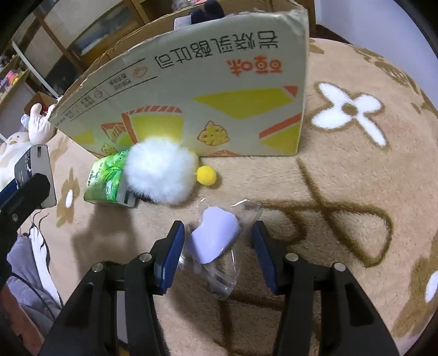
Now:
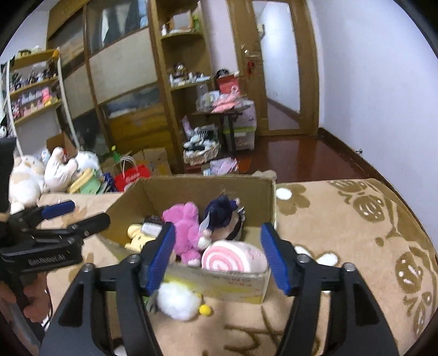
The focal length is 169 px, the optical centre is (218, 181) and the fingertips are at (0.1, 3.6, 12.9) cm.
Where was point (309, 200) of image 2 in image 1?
[322, 49]
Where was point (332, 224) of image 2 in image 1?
[358, 71]
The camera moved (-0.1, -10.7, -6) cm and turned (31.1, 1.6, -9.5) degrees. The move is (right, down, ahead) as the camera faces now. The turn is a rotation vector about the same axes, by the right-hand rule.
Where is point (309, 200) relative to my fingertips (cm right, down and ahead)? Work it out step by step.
Match in image 1: (322, 49)
Lens distortion: too large to triangulate
Depth by eye ≈ 31.5 cm
Right of the camera ≈ 18.9 cm
Down from the camera ≈ 3.9 cm
From the fingertips = (right, down, depth) - fingertips = (18.9, 3.9, 31.5) - (0.1, 3.6, 12.9) = (18.8, 0.3, 18.6) cm
Between the fingers? no
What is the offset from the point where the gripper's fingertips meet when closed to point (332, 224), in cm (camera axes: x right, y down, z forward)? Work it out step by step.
Match in image 1: (358, 71)
Lens distortion: too large to triangulate
Depth by eye ≈ 25.1 cm
Right of the camera ≈ 20.9 cm
Down from the camera ≈ 7.8 cm
From the fingertips = (right, down, depth) - fingertips = (20.9, 7.8, 25.1) - (0.1, 3.6, 12.9) = (20.8, 4.2, 12.2) cm
Between the fingers? no
